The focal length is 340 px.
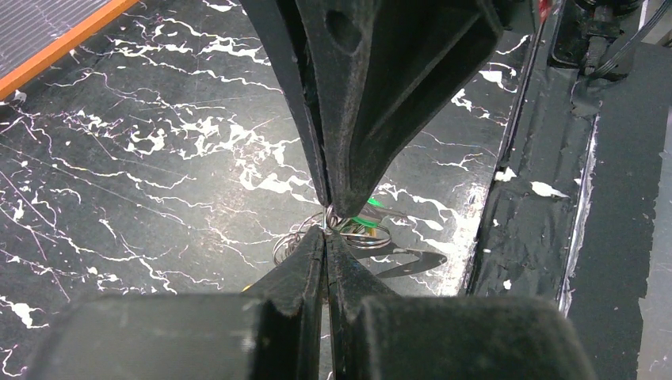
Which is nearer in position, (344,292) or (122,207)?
(344,292)

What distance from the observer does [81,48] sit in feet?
1.316

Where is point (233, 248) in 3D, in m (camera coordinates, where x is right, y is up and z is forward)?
(-0.085, -0.048, 0.302)

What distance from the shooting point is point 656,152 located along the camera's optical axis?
0.291m

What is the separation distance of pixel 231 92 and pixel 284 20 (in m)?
0.302

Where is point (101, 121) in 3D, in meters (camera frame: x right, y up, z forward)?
(-0.245, 0.077, 0.363)

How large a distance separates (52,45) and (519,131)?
1.638 ft

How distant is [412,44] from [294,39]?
0.112ft

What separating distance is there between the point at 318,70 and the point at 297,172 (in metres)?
0.239

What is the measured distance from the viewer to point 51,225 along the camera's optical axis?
32.8 centimetres

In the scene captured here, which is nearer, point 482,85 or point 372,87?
point 372,87

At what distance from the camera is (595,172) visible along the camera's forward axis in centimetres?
29.0

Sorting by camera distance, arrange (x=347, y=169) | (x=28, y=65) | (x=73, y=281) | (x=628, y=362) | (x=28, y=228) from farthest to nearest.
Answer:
(x=28, y=65) → (x=28, y=228) → (x=73, y=281) → (x=628, y=362) → (x=347, y=169)

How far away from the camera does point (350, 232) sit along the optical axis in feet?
0.529

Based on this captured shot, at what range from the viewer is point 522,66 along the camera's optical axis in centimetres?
33.3

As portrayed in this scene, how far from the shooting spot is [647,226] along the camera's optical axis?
0.273 meters

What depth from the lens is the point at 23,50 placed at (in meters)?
0.392
